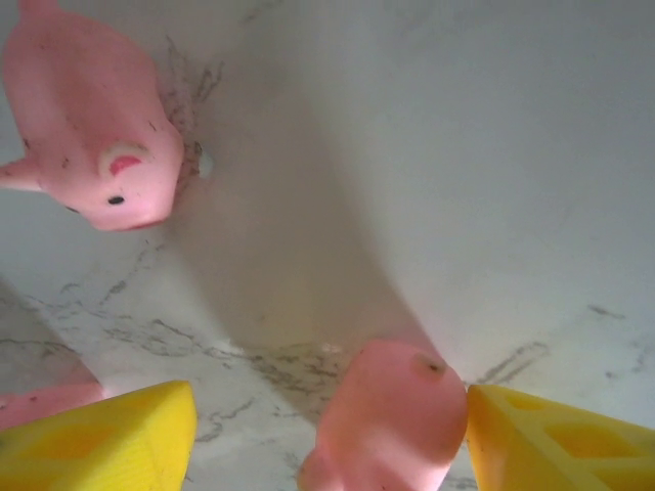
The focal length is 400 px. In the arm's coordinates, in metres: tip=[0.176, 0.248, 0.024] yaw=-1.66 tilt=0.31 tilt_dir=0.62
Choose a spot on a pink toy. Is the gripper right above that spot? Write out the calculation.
Pink toy: at (392, 429)
Spot straight below the gripper: (330, 403)
Offset right in the picture ≈ 0.015 m
Offset up in the picture ≈ 0.001 m
Picture right, in the arm's axes = (cos(yaw), sin(yaw)) = (cos(-1.66), sin(-1.66)) = (-0.089, -0.996)
Picture up, in the arm's axes = (-sin(yaw), cos(yaw)) = (0.996, -0.089)
Move = offset right · picture right + offset up · picture up = 0.015 · (-0.089, -0.996) + 0.001 · (0.996, -0.089) = (0.000, -0.015) m
Goal = tip + move = (0.176, 0.248) + (0.000, -0.015) = (0.176, 0.233) m
Distance to move = √(0.000² + (-0.015)²) = 0.015 m
Lined up (within 0.02 m)? 0.015 < 0.02, so yes
